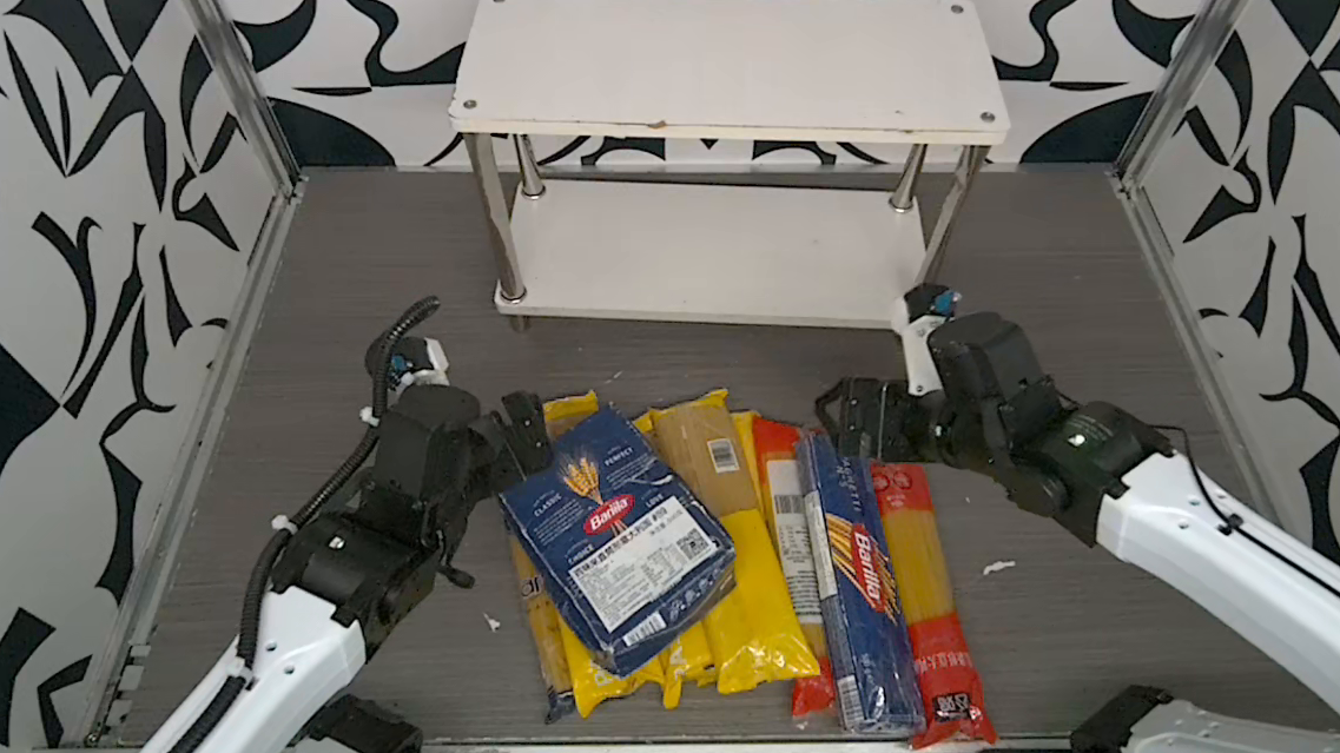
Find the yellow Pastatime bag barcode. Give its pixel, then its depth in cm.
(763, 636), 77.8 cm
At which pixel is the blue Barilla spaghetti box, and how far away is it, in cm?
(866, 602), 80.4 cm
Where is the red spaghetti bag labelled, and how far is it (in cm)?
(789, 454), 91.8 cm
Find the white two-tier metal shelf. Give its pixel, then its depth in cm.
(771, 159), 126.9 cm
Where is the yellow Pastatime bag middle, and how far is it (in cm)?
(694, 658), 79.0 cm
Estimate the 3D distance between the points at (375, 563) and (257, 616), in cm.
7.0
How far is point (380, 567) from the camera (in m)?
0.56
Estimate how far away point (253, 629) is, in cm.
50.9
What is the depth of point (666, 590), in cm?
75.1
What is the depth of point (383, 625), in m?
0.57
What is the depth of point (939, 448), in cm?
68.7
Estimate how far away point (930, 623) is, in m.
0.81
